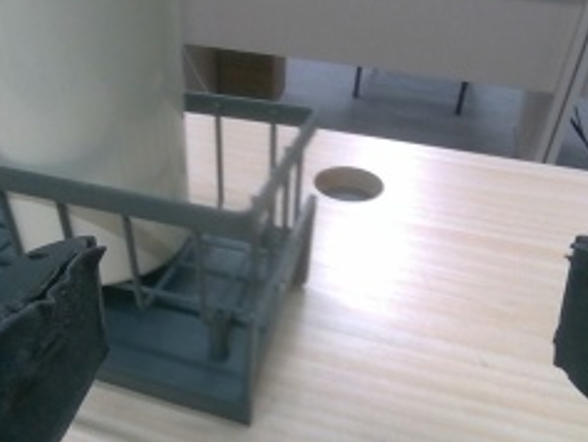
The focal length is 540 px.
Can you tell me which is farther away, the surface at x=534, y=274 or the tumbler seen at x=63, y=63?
the surface at x=534, y=274
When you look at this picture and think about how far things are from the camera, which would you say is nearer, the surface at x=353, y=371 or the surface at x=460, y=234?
the surface at x=353, y=371
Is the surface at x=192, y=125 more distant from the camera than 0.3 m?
yes
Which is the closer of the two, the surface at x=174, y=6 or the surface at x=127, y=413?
the surface at x=174, y=6
